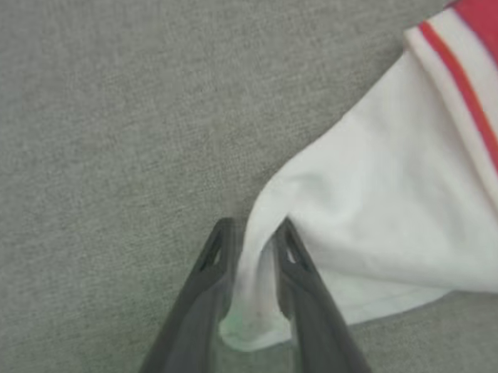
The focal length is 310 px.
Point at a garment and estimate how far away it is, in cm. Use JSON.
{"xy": [463, 190], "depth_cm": 9.6}
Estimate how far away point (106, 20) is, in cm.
12.1
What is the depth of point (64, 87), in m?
0.120
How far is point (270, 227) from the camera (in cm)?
10.0
